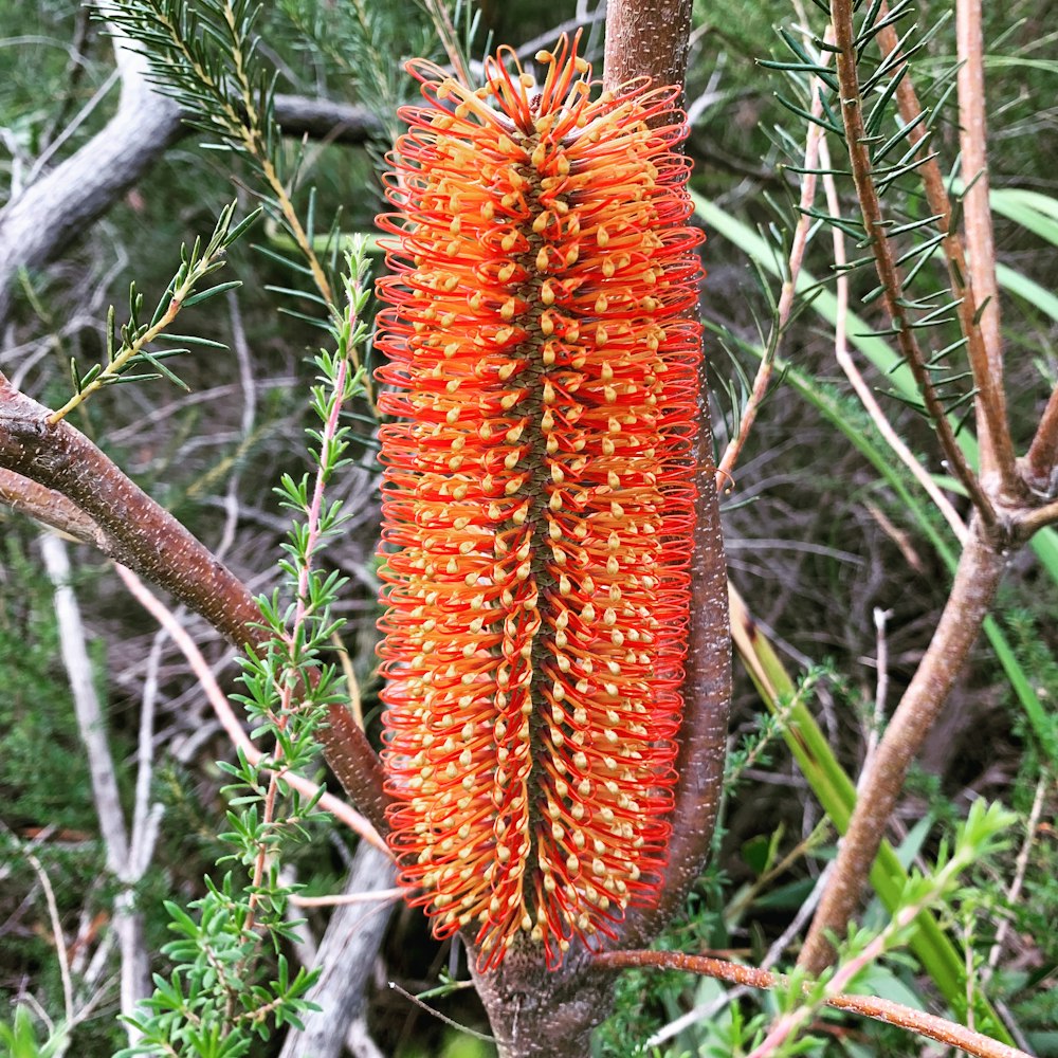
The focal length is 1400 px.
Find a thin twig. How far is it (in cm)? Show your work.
Location: (786, 286)
Edge pixels: (719, 489), (831, 29)
Size in pixels = sqrt((831 - 719)^2 + (489 - 29)^2) = 473 px
Physical size ≈ 10.9 cm
Distance from the camera = focal length * physical size / size in pixels = 1400 * 10.9 / 473 = 32.3 cm
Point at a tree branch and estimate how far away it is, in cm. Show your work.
Location: (906, 740)
Edge pixels: (807, 968), (991, 540)
Size in pixels = sqrt((991 - 807)^2 + (968 - 540)^2) = 466 px
Physical size ≈ 11.4 cm
Distance from the camera = focal length * physical size / size in pixels = 1400 * 11.4 / 466 = 34.2 cm
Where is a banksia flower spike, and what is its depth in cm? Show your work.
Location: (536, 500)
Edge pixels: (530, 945), (543, 56)
Size in pixels = sqrt((543 - 530)^2 + (945 - 56)^2) = 889 px
Physical size ≈ 17.7 cm
Distance from the camera = focal length * physical size / size in pixels = 1400 * 17.7 / 889 = 27.9 cm
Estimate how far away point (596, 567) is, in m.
0.279
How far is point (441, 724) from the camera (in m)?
0.291
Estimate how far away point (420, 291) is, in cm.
26.9
